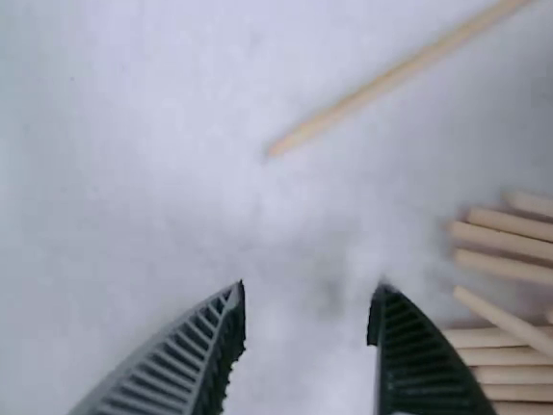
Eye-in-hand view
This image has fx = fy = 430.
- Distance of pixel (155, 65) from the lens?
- roughly 14.6 cm
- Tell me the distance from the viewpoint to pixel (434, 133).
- roughly 14.1 cm
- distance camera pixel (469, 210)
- roughly 14.0 cm
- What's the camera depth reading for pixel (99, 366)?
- roughly 14.1 cm
